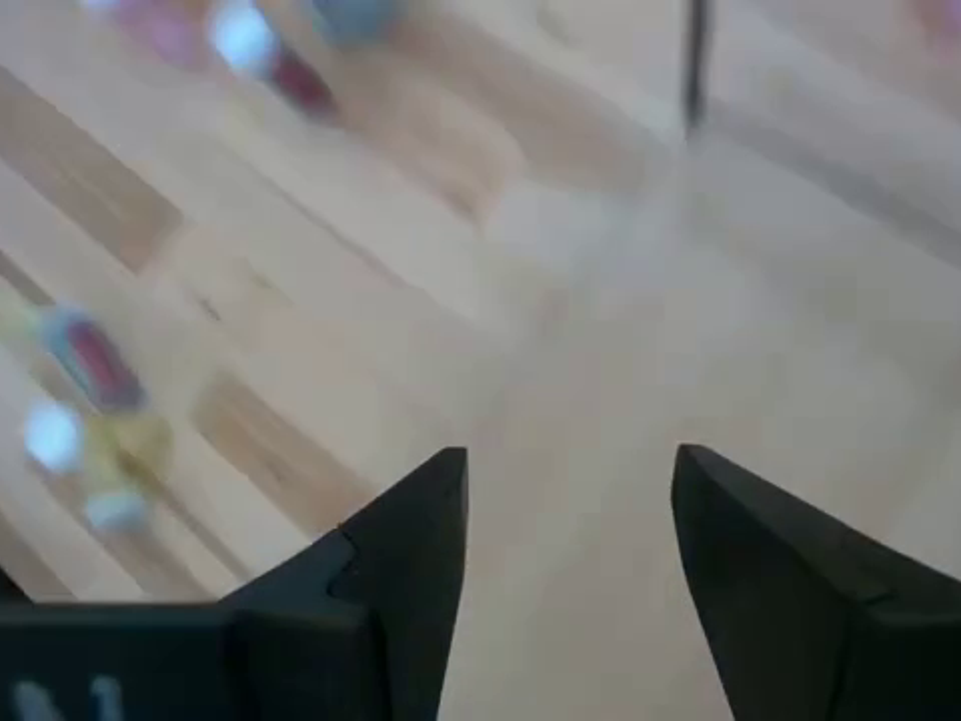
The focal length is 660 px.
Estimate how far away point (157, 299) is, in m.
0.363
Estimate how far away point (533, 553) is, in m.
0.255
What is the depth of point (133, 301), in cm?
36.7
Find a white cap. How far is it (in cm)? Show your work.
Pixel: (53, 431)
Opposite edges: (27, 437), (83, 437)
Size in the image = 83 − 27 = 56 px
Real size ≈ 2.6 cm
Depth = focal length × real size ÷ size in the image = 660 × 2.6 ÷ 56 = 30.6 cm
